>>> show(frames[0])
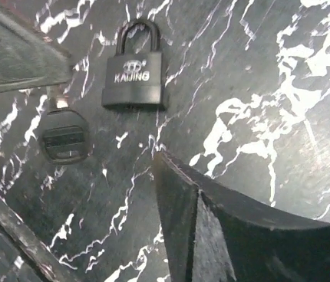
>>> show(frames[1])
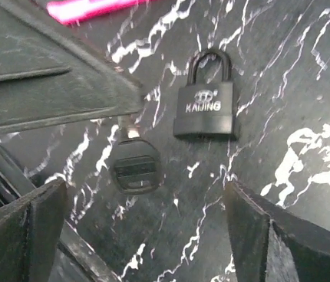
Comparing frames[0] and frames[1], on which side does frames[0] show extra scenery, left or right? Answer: right
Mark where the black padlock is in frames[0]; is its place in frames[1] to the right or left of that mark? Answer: right
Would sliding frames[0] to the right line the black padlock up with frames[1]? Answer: yes
